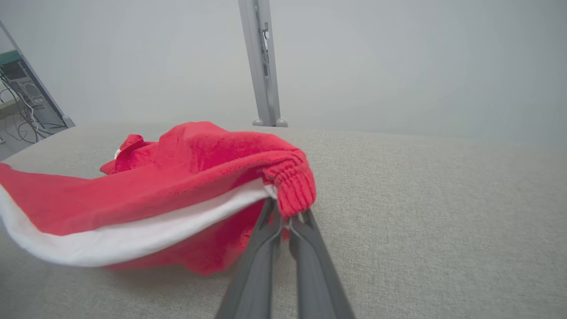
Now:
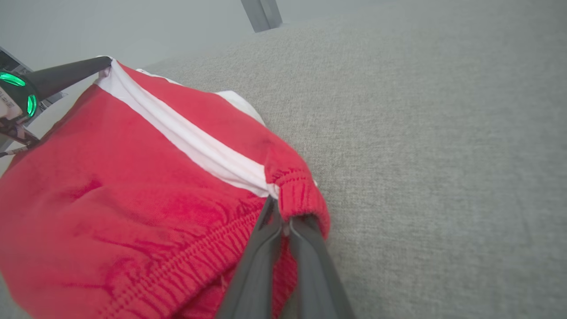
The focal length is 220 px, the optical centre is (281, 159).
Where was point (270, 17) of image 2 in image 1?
[272, 108]
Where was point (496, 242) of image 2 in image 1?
[374, 241]
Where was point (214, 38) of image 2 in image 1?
[226, 114]
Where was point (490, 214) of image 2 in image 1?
[374, 231]
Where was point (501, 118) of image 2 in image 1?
[386, 197]
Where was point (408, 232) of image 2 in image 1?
[342, 235]
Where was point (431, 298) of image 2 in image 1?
[348, 258]
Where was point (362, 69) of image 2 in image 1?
[330, 165]
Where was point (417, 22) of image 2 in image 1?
[360, 146]
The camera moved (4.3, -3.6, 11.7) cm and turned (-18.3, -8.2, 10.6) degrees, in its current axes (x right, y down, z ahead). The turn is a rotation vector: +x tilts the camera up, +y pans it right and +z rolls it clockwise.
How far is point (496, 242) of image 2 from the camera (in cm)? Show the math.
In image 1: (374, 241)
Lens distortion: too large to triangulate
Estimated depth ≈ 7.2 cm
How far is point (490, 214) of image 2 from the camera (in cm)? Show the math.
In image 1: (374, 231)
Lens distortion: too large to triangulate
Estimated depth ≈ 7.7 cm
